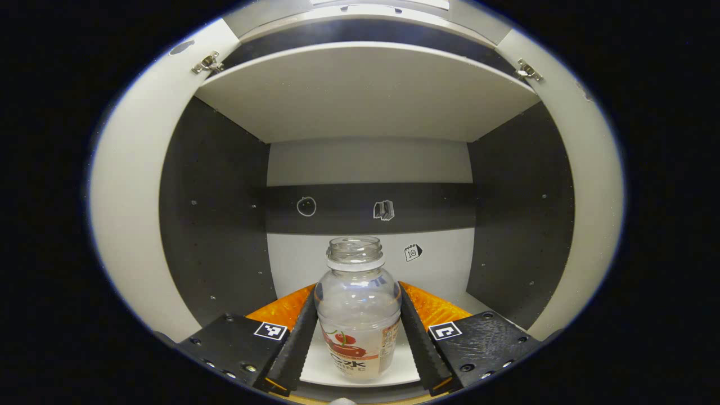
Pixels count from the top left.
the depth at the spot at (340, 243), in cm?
~11.3 cm
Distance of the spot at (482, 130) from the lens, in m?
~0.286 m
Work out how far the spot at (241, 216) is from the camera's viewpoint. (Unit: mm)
~265 mm
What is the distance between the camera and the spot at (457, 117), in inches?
~10.0 in
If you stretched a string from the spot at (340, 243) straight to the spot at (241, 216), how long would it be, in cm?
~24.9 cm
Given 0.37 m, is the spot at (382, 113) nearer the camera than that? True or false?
True
